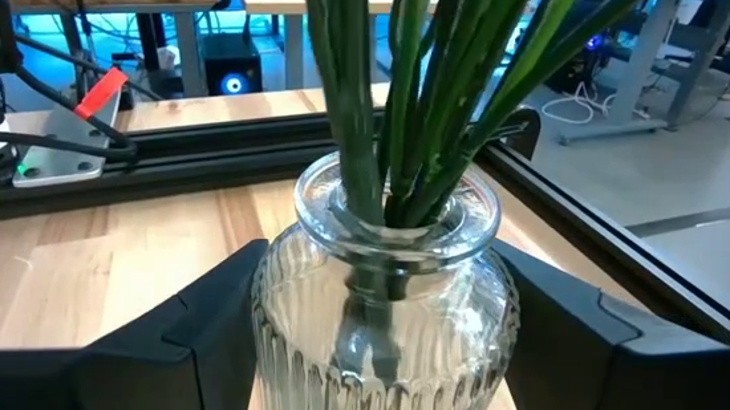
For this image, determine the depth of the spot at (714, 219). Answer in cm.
185 centimetres, roughly.
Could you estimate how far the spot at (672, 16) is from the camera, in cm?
Around 209 centimetres.
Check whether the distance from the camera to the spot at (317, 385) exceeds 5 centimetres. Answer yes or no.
yes
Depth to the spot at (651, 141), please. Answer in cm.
Looks like 244 centimetres.
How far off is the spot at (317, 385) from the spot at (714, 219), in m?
Looks like 2.29 metres.
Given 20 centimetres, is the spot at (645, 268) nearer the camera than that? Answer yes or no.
no
